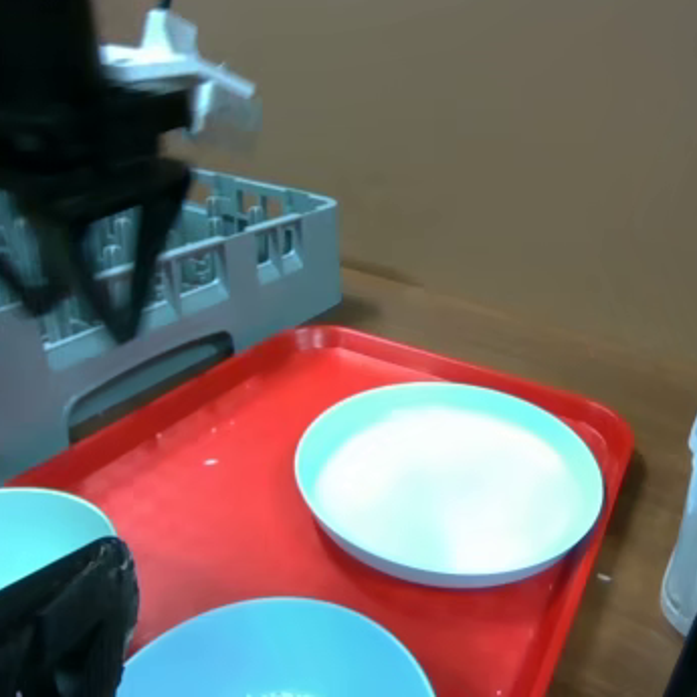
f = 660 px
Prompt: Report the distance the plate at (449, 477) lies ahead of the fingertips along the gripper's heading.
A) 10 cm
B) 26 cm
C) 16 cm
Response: B)

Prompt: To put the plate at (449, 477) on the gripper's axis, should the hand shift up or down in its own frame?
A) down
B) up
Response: A)

